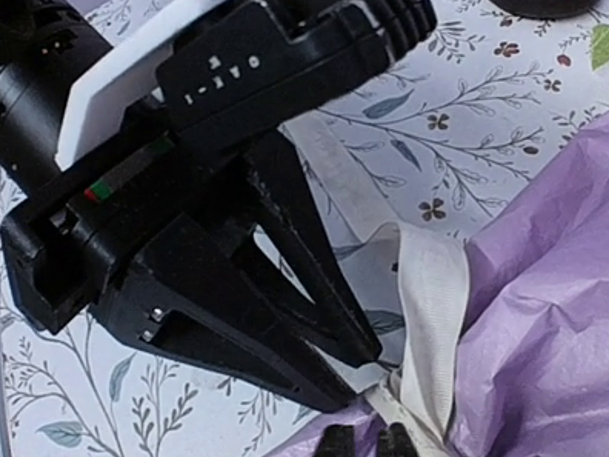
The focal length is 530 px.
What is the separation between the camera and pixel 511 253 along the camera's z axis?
18.0cm

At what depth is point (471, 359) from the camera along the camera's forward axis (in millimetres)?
139

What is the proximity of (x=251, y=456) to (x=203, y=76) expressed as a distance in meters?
0.177

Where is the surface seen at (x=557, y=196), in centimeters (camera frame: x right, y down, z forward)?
(9.9, -1.1, 18.9)

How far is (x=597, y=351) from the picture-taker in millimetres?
120

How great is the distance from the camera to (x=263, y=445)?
216mm

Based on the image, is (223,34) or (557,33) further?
(557,33)

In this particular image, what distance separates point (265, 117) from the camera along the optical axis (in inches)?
3.55

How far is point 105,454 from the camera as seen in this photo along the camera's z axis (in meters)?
0.233

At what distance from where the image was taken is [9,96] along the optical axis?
139 mm

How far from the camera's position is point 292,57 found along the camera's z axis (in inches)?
3.08

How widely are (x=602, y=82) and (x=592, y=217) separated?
0.166m

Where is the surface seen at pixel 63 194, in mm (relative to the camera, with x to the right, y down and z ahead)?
(-60, -7, 120)

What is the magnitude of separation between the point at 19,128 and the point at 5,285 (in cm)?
22.9

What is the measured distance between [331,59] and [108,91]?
5.7 centimetres

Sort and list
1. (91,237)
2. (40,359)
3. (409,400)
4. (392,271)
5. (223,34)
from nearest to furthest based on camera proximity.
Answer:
(223,34), (91,237), (409,400), (392,271), (40,359)

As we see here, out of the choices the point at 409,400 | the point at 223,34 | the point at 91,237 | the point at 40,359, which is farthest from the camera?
the point at 40,359

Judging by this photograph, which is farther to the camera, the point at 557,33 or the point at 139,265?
the point at 557,33

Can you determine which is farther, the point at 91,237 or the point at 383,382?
the point at 383,382

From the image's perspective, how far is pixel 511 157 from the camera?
261 mm

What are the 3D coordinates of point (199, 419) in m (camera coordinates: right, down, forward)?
(-0.050, 0.089, 0.231)

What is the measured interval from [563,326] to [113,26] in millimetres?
518

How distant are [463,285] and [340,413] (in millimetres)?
58
